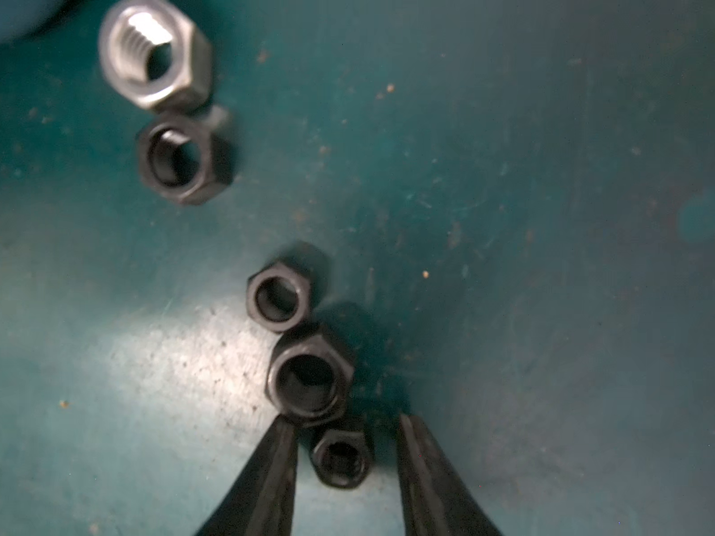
the spot at pixel (197, 156) distance from viewpoint ... 3.4 inches
the spot at pixel (180, 318) depth (from camera) ... 3.7 inches
viewer distance to the spot at pixel (72, 406) ... 3.9 inches
the spot at pixel (4, 339) camera depth ... 3.7 inches
depth to the spot at pixel (569, 51) ... 3.4 inches
